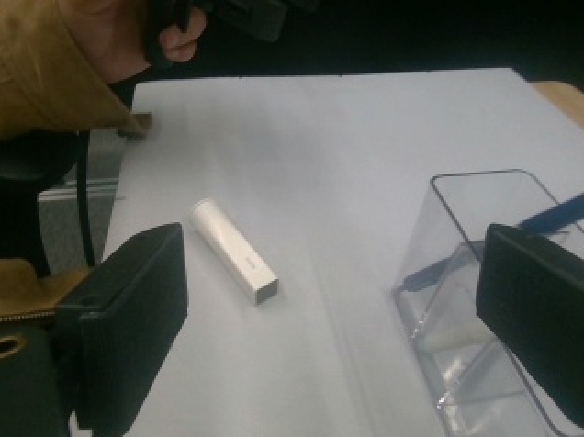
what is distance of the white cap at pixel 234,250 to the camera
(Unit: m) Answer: Roughly 0.277 metres
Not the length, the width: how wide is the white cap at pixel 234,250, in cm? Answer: Roughly 2.2 centimetres
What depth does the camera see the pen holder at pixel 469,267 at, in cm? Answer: Roughly 18.2 centimetres
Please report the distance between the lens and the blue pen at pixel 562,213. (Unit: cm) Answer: Roughly 19.2 centimetres
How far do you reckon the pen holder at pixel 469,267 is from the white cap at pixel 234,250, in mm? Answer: Roughly 153 millimetres
